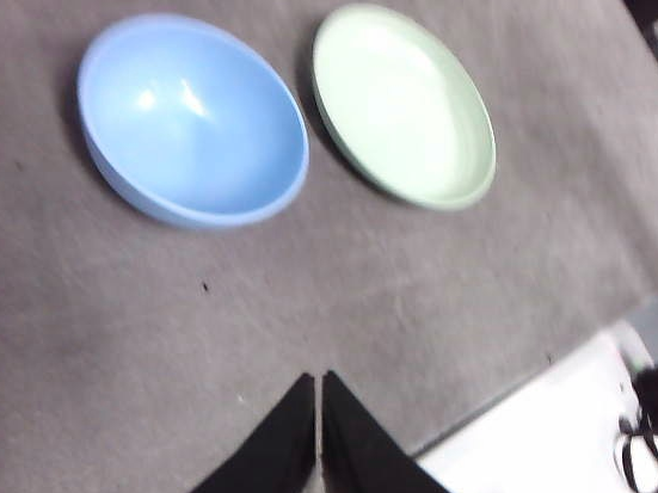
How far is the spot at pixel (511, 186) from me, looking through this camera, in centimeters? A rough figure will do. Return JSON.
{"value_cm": 56}
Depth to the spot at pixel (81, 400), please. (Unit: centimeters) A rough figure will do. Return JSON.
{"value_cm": 27}
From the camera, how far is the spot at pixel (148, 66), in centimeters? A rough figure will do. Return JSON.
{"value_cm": 34}
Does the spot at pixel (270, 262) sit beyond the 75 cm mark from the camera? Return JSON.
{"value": false}
